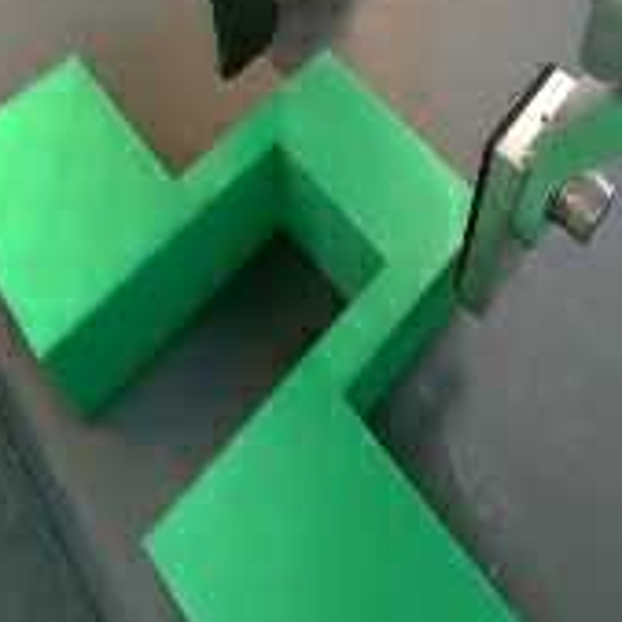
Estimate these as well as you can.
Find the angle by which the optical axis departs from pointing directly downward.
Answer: Approx. 28°.
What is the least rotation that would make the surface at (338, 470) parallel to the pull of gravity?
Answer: Approx. 90°.
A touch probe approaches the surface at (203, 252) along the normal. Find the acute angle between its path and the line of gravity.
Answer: Approx. 90°.
